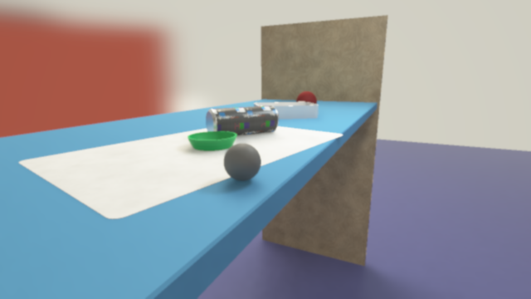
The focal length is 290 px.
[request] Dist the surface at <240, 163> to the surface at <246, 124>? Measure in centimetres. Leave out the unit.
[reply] 25.0
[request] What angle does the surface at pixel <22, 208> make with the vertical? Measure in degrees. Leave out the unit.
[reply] 90
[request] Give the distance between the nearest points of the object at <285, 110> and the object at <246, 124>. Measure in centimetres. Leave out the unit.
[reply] 16.1
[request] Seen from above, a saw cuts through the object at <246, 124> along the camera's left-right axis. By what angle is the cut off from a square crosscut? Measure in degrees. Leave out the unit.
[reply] 61
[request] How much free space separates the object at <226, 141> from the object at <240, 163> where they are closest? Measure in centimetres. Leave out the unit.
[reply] 11.0
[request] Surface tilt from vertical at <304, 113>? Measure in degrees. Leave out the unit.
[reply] 0
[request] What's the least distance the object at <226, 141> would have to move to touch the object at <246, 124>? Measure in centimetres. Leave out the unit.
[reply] 0.8
